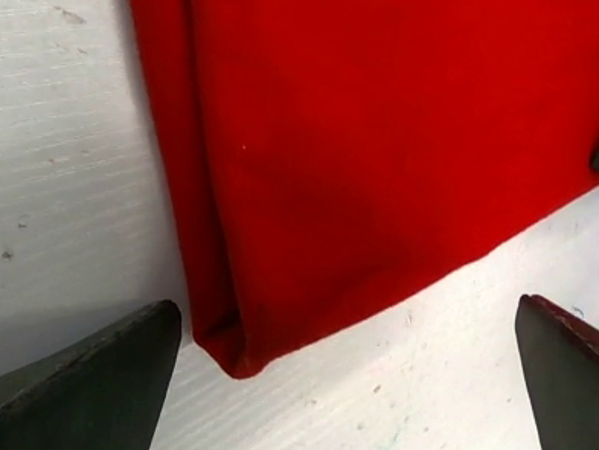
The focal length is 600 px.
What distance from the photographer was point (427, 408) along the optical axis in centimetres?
25.4

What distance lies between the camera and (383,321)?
0.215m

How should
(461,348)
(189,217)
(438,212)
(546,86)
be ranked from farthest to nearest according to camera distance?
(461,348)
(546,86)
(438,212)
(189,217)

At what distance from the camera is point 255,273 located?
151mm

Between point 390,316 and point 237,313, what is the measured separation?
0.075 meters

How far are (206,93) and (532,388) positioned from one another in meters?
0.099

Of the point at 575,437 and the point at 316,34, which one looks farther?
the point at 316,34

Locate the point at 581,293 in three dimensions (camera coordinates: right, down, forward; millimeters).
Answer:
(165, 40, 331)

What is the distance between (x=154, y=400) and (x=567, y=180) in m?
0.191

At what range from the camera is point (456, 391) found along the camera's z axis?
268 millimetres

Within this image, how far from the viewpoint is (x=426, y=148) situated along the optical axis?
183mm

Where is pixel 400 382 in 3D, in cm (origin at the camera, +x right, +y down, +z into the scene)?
(4.0, 6.2, 23.4)

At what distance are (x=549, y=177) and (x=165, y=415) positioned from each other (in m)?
0.169

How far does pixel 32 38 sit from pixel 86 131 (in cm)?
2.0

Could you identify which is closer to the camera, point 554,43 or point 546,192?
point 554,43

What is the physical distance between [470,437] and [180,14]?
247 mm

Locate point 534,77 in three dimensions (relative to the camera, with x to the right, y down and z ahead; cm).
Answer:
(8.7, -5.5, 20.9)

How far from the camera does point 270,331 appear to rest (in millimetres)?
156

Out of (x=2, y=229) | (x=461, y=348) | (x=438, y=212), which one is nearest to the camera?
(x=2, y=229)

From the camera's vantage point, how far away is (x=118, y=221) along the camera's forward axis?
13.9 centimetres

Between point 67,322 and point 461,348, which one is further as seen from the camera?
point 461,348

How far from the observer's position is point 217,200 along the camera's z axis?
0.145 meters

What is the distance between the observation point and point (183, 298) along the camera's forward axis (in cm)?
15.7
